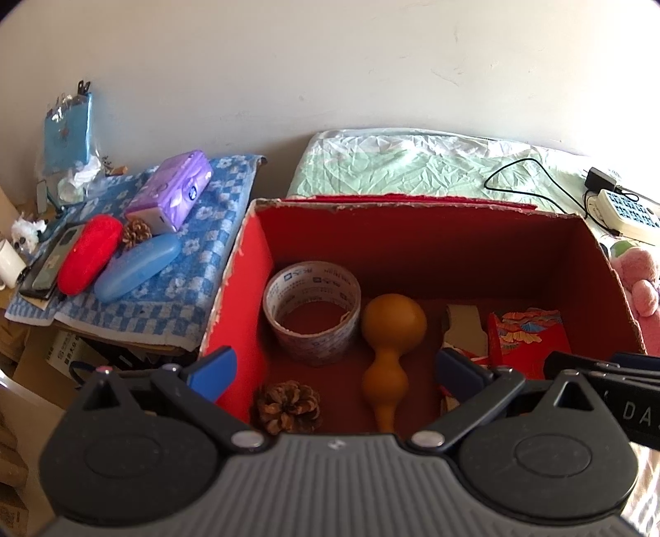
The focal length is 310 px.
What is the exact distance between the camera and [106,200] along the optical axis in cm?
54.2

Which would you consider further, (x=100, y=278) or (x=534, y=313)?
(x=100, y=278)

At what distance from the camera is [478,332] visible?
0.811 feet

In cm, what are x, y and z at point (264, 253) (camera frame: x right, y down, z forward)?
(-6.4, -1.8, 25.6)

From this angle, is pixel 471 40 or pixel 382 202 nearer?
pixel 382 202

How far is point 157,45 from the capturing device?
419 millimetres

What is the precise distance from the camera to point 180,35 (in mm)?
410

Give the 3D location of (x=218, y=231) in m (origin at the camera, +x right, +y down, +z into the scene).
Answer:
(-0.178, -0.063, 0.421)

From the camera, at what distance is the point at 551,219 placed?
0.214 metres

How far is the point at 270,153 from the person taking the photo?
2.065 ft

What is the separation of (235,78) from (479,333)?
60.5 centimetres

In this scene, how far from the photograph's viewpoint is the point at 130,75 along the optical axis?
461mm

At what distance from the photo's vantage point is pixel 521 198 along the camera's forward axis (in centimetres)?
42.2

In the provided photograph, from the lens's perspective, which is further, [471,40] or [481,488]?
[471,40]

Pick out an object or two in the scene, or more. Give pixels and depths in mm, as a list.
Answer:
- blue case (138, 267): 350 mm
- red packet (528, 339): 230 mm
- red case (89, 258): 342 mm
- purple tissue pack (171, 196): 403 mm
- pine cone (135, 234): 392 mm
- blue checked towel (198, 264): 381 mm

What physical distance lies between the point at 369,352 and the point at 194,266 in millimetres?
260

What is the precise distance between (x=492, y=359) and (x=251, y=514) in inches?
9.54

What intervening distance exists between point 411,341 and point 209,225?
13.49 inches
